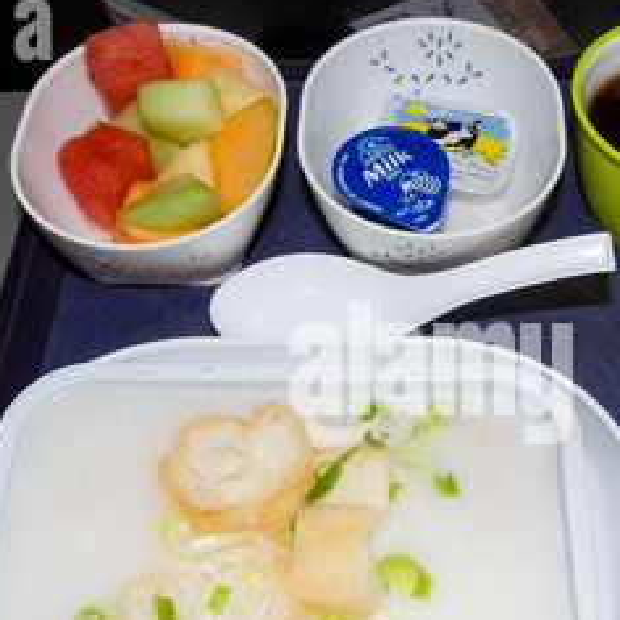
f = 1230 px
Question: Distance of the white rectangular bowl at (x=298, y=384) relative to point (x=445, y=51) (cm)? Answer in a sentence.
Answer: The white rectangular bowl at (x=298, y=384) lies at a distance from point (x=445, y=51) of about 13.7 centimeters.

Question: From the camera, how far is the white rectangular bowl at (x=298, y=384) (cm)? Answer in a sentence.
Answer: Measured from the camera, the white rectangular bowl at (x=298, y=384) is 35.0 centimeters away.

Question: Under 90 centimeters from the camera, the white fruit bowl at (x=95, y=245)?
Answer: Yes.

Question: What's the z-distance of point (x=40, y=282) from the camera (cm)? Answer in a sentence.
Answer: The picture puts point (x=40, y=282) at a depth of 39.6 centimeters.

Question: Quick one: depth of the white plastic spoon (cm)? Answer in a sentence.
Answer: The z-distance from the camera to the white plastic spoon is 38.3 centimeters.

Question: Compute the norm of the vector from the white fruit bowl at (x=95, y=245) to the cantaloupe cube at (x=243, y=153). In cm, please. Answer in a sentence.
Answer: A string stretched from the white fruit bowl at (x=95, y=245) to the cantaloupe cube at (x=243, y=153) would measure 5.5 centimeters.

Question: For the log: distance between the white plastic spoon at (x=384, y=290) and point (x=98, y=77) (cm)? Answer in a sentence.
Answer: Going straight from the white plastic spoon at (x=384, y=290) to point (x=98, y=77) covers 11.7 centimeters.

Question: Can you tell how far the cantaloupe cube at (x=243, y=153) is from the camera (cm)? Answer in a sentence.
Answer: The depth at the cantaloupe cube at (x=243, y=153) is 38.3 centimeters.

